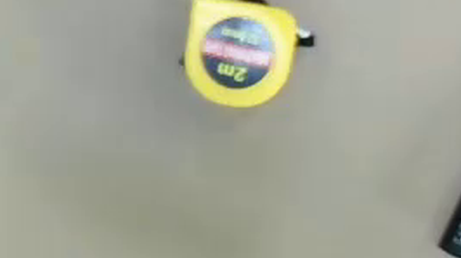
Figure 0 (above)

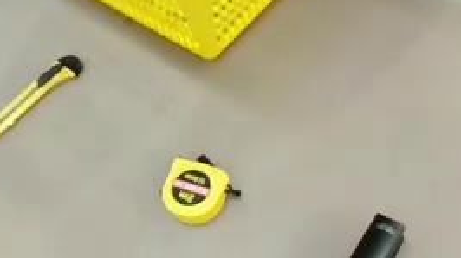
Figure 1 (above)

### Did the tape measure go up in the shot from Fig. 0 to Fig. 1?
no

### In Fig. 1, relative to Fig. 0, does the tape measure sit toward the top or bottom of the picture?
bottom

